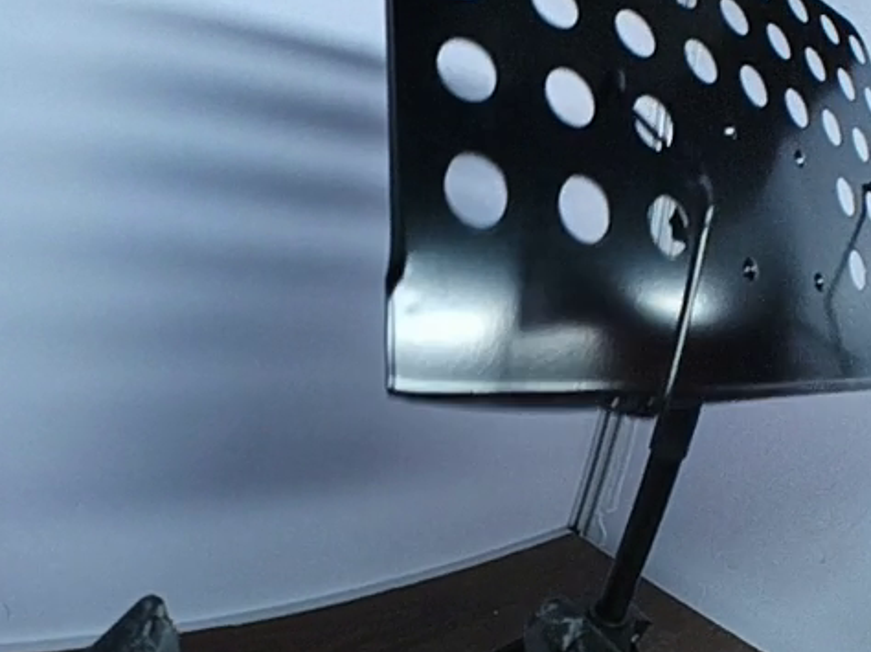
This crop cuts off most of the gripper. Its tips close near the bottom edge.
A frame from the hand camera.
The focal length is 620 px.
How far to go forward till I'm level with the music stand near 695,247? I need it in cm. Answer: Approx. 14.3cm.
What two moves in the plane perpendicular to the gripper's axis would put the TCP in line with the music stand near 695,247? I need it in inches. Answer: 5.2in right / 0.9in up.
